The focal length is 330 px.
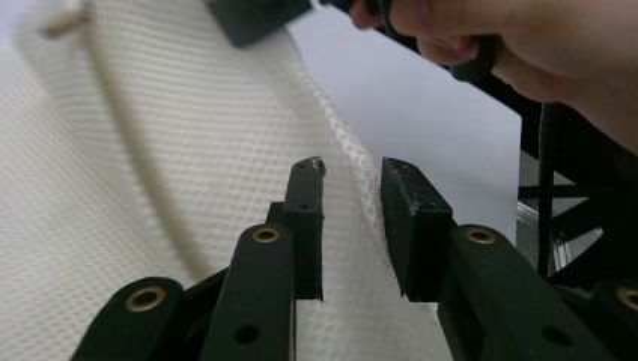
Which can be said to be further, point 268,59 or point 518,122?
point 518,122

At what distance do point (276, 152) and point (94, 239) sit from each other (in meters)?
0.120

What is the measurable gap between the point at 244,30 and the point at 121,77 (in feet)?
0.224

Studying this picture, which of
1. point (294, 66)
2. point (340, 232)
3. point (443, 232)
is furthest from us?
point (294, 66)

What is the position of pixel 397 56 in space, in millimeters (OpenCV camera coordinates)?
(94, -149, 389)

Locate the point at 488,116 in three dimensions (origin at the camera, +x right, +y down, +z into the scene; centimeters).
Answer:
(19.7, -7.5, 37.9)

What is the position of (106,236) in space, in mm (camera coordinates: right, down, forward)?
(-119, 31, 181)

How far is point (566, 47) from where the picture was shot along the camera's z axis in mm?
127

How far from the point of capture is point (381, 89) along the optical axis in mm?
342

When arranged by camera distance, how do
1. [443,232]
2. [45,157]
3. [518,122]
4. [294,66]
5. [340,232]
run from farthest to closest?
[518,122] > [45,157] > [294,66] > [340,232] > [443,232]

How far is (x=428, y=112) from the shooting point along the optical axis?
348 millimetres

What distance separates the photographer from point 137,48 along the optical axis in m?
0.155

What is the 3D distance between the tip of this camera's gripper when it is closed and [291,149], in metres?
0.043

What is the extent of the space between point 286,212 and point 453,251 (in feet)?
0.128

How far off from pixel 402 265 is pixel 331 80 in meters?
0.267

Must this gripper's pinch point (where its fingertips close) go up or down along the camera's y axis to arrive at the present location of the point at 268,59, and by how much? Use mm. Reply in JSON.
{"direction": "up", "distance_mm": 59}

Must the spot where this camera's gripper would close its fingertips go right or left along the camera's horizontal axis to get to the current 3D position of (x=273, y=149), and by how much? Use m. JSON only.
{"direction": "left", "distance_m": 0.030}

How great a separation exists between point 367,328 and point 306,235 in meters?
0.056

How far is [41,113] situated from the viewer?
0.687ft

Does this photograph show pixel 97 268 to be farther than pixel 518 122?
No

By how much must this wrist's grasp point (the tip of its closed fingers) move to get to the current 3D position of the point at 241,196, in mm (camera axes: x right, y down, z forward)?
(-44, 5, 32)

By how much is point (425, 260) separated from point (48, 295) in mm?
186

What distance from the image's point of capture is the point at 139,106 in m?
0.157

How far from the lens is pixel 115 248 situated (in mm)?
179

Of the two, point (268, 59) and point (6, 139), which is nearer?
point (268, 59)

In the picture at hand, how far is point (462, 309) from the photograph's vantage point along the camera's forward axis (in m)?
0.071

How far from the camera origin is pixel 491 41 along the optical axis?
15.9 centimetres
